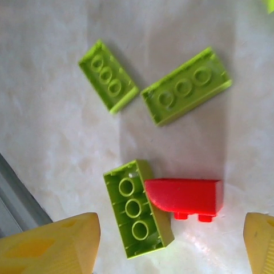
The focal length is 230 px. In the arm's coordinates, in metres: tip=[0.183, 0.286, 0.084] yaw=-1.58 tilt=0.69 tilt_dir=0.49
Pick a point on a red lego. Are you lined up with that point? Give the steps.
Red lego: at (185, 196)
Spot straight below the gripper: (199, 208)
Offset right in the image ~ -0.008 m
Offset up in the image ~ 0.007 m
Image right, in the arm's axes = (cos(yaw), sin(yaw)) = (cos(-1.58), sin(-1.58)) = (-0.009, -1.000)
Image up, in the arm's axes = (-sin(yaw), cos(yaw)) = (1.000, -0.009)
Move = offset right * image right + offset up * image up = -0.008 * (-0.009, -1.000) + 0.007 * (1.000, -0.009) = (0.007, 0.008) m
New position = tip + move = (0.183, 0.286) + (0.007, 0.008) = (0.190, 0.294) m
Length of the move = sqrt(0.007**2 + 0.008**2) = 0.011 m
Lined up (within 0.02 m)? 0.011 < 0.02, so yes
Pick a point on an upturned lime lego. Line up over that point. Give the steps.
Upturned lime lego: at (138, 208)
Spot straight below the gripper: (199, 208)
Offset right in the image ~ -0.051 m
Offset up in the image ~ -0.005 m
Image right, in the arm's axes = (cos(yaw), sin(yaw)) = (cos(-1.58), sin(-1.58)) = (-0.009, -1.000)
Image up, in the arm's axes = (-sin(yaw), cos(yaw)) = (1.000, -0.009)
Move = offset right * image right + offset up * image up = -0.051 * (-0.009, -1.000) + (-0.005) * (1.000, -0.009) = (-0.005, 0.051) m
New position = tip + move = (0.183, 0.286) + (-0.005, 0.051) = (0.178, 0.337) m
Length of the move = sqrt((-0.005)**2 + 0.051**2) = 0.051 m
Lined up before the move (within 0.02 m)? 0.051 >= 0.02, so no
